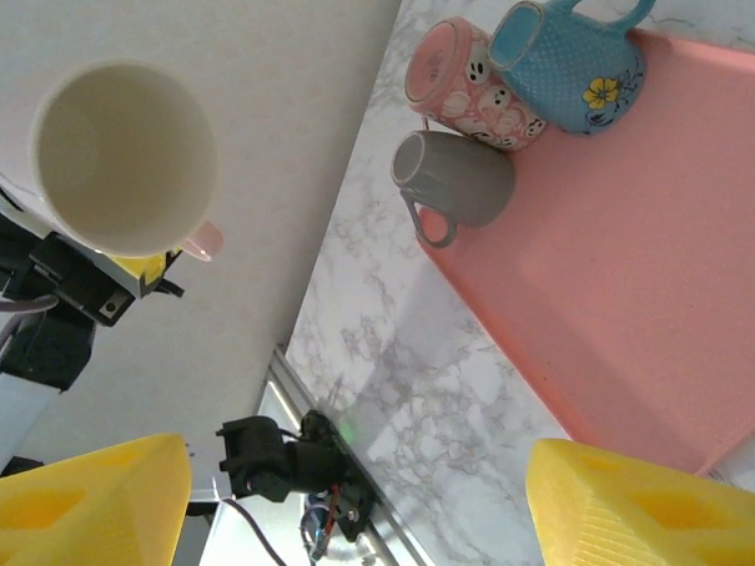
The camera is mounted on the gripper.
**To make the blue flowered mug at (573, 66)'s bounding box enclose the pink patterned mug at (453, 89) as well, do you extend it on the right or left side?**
Left

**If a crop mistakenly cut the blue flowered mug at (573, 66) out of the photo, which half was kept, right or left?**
Left

